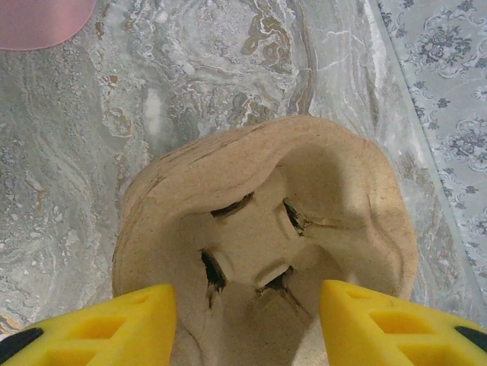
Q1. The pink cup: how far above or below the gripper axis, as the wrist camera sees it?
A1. 0.083 m up

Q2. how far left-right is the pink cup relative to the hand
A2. 0.133 m to the left

